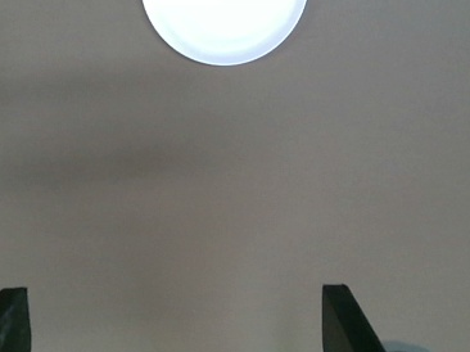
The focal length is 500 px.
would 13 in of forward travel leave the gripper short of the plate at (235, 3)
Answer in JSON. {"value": true}
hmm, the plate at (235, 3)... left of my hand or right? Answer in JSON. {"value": "right"}
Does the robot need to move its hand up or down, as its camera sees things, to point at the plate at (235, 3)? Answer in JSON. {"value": "up"}
